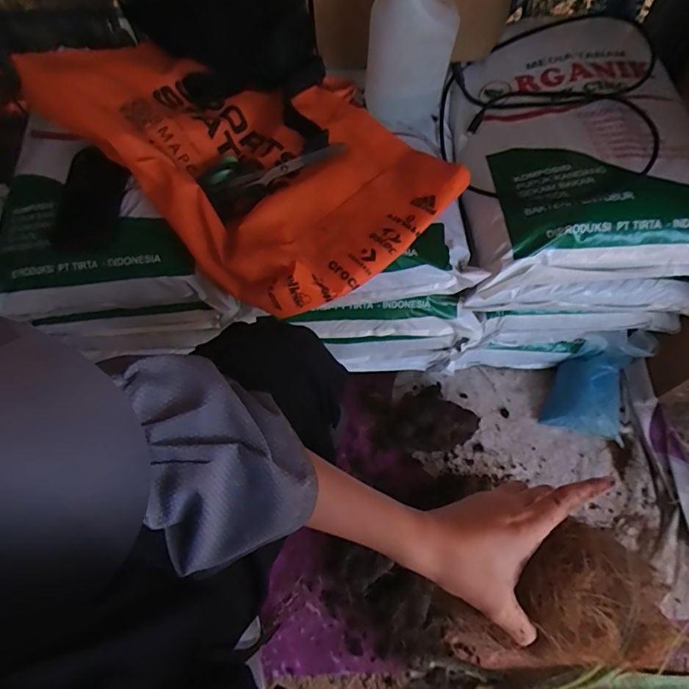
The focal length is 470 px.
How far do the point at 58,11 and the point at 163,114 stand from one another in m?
0.38

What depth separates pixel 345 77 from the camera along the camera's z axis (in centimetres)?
63.8

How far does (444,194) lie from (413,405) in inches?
13.44

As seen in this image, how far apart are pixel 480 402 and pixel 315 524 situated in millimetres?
556

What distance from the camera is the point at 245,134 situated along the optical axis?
60.9 cm

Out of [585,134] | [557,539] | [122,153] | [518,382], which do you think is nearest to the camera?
[557,539]

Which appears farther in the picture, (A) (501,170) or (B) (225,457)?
(A) (501,170)

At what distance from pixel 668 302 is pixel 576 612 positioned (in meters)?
0.47

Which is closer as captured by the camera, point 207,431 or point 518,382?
point 207,431

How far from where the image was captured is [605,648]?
0.32 metres

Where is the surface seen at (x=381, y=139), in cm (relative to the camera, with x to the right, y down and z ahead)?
(4.6, -25.6, 58.1)

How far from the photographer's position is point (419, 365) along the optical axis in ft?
2.58

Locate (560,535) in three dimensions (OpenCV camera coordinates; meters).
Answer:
(0.155, 0.137, 0.335)

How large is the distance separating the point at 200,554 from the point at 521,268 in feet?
1.44

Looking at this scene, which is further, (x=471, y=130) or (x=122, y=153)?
(x=471, y=130)

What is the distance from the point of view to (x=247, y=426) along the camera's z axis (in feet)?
0.98

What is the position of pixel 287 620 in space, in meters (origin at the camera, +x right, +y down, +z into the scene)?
(-0.083, 0.403, 0.681)

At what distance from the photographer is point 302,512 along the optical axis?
30.8 centimetres

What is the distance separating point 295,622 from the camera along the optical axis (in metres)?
0.68

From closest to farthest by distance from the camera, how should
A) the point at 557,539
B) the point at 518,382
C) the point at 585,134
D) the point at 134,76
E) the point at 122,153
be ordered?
the point at 557,539 → the point at 122,153 → the point at 585,134 → the point at 134,76 → the point at 518,382

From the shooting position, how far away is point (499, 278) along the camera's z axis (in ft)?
1.76

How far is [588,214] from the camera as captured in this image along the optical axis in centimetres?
51.5

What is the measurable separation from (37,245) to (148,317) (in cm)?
15.7
